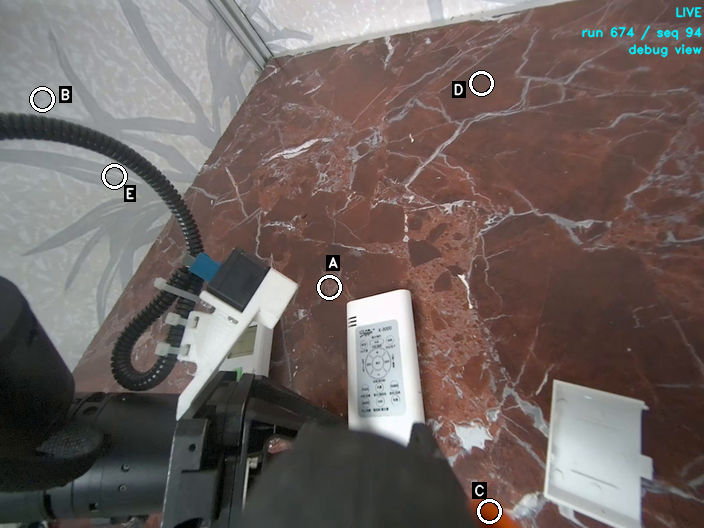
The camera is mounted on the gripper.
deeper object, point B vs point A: point B
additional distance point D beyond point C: 23.4 cm
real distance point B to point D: 59.6 cm
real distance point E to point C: 66.3 cm
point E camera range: 52.4 cm
